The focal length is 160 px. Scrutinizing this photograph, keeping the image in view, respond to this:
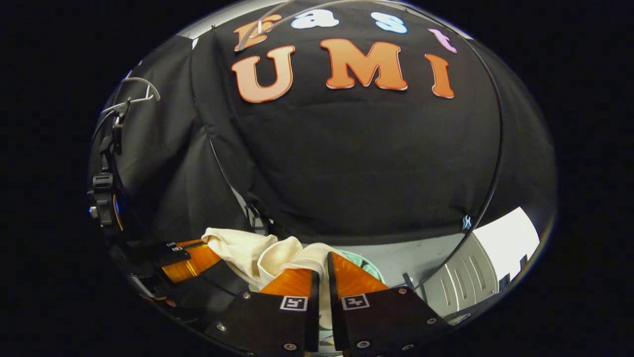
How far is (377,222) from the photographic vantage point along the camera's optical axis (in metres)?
0.910

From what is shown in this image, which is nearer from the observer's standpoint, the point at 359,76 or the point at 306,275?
the point at 306,275

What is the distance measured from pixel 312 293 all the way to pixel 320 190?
756 mm

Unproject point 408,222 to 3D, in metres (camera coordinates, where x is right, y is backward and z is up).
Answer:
(0.597, -0.898, -0.300)

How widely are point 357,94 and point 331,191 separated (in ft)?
1.819

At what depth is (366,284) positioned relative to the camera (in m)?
0.078

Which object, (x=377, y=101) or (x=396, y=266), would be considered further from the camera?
(x=396, y=266)

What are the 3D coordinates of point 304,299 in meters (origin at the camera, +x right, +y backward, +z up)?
(-0.007, -0.063, -0.071)

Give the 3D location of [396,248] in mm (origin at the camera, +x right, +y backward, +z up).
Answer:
(601, -1004, -568)

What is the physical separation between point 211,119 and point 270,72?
0.396 m

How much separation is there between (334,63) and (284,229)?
1.125m

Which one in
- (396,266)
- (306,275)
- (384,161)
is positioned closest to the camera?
(306,275)

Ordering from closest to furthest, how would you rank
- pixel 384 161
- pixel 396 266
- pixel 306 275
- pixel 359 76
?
pixel 306 275, pixel 359 76, pixel 384 161, pixel 396 266

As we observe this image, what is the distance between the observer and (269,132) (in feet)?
2.290

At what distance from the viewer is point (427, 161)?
673mm

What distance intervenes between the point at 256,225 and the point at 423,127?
1183mm

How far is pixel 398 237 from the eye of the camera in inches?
39.53

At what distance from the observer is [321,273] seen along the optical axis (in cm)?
10.0

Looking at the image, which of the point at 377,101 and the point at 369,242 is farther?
the point at 369,242

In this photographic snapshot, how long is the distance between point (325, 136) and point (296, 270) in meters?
0.655

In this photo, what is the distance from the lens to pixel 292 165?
2.526 feet

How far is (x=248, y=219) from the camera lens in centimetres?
92.6

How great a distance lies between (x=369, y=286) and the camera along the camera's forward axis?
0.247 feet
